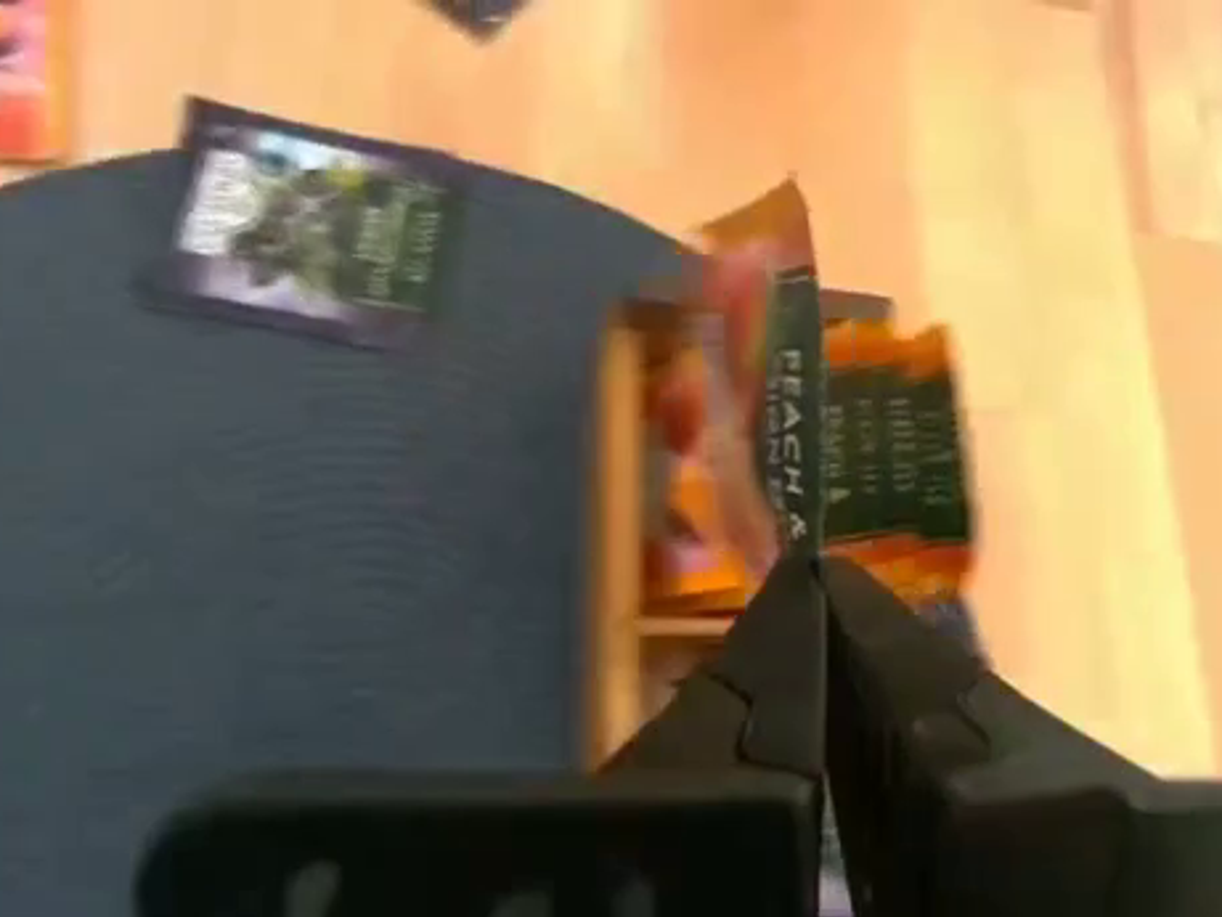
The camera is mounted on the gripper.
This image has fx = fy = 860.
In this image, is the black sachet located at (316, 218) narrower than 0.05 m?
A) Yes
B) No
B)
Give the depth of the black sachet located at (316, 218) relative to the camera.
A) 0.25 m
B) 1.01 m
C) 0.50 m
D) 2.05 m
A)
